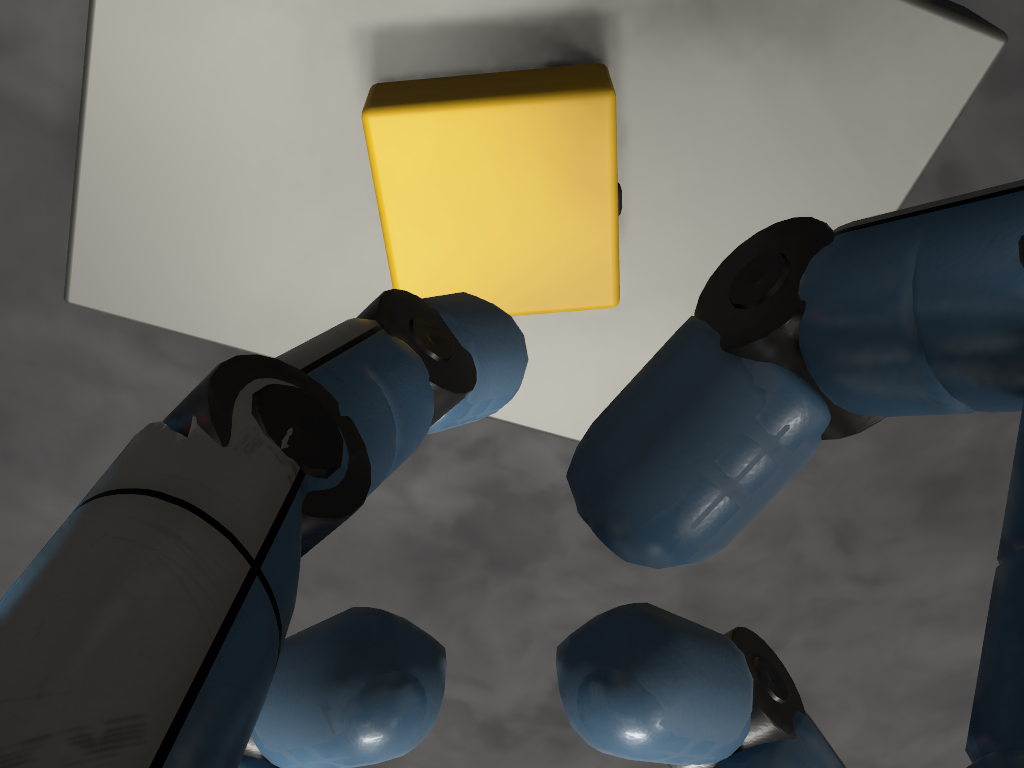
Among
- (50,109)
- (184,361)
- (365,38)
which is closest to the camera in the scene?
(365,38)

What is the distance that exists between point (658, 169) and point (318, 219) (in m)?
0.078

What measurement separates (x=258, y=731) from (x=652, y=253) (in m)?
0.142

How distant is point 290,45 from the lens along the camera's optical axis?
0.627 feet

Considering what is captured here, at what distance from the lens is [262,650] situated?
6.6 centimetres

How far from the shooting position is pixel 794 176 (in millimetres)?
209

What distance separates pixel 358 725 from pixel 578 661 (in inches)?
1.06

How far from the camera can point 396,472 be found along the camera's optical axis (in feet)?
1.005

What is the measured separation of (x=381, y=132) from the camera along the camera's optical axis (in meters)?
0.183

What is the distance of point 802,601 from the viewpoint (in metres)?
0.345

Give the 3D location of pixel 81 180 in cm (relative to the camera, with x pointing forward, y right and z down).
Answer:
(20.8, -9.6, -4.5)

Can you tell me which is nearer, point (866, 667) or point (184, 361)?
point (184, 361)

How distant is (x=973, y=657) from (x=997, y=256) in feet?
1.149

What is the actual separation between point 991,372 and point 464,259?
0.458 feet

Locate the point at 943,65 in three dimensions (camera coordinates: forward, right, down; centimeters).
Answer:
(19.5, 9.0, -6.7)

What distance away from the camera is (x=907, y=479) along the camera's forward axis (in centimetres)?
31.1

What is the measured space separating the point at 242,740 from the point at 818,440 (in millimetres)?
59

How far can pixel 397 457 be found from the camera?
10.1 cm

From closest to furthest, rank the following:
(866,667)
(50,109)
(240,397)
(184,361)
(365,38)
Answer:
(240,397), (365,38), (50,109), (184,361), (866,667)

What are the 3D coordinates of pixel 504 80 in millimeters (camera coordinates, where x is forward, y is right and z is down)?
(188, -2, -61)

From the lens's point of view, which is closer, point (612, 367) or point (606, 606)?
point (612, 367)

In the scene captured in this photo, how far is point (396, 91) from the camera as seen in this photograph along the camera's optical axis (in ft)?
0.618

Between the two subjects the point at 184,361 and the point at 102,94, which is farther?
the point at 184,361
